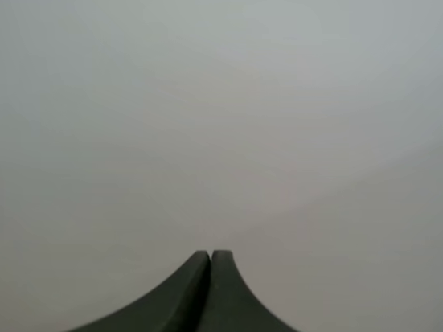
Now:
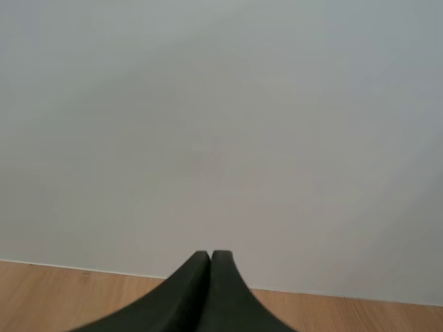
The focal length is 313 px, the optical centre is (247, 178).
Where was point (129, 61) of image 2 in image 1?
[156, 268]
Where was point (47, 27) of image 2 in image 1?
[97, 245]
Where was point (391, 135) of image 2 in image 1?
[382, 326]
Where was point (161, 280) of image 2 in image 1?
out of view
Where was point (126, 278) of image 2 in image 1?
out of view
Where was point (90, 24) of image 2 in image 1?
[129, 243]
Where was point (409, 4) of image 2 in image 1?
[382, 227]
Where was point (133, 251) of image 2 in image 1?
out of view
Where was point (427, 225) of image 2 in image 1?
out of view
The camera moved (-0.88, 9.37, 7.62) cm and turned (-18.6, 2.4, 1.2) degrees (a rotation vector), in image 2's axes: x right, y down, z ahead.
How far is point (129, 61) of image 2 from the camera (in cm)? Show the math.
Match in image 1: (156, 268)
Lens distortion: small
Corrected for the turn = (156, 268) rotated by (18.6, -2.4, -1.2) degrees = (146, 166)
Shift in y = 166 - 61 = 105 px
Pixels from centre = 166 - 178 = -12 px
Depth = (focal length · move down - pixels from centre · move ahead) / shift = (313 · 9.37 - (-12) · 7.62) / 105 = (2932.81 - (-91.44)) / 105 = 3024.25 / 105 = 28.8 cm
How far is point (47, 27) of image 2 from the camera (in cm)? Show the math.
Match in image 1: (97, 245)
Lens distortion: small
Corrected for the turn = (97, 245) rotated by (18.6, -2.4, -1.2) degrees = (84, 146)
Shift in y = 146 - 27 = 119 px
Pixels from centre = 146 - 178 = -32 px
Depth = (focal length · move down - pixels from centre · move ahead) / shift = (313 · 9.37 - (-32) · 7.62) / 119 = (2932.81 - (-243.84)) / 119 = 3176.65 / 119 = 26.7 cm
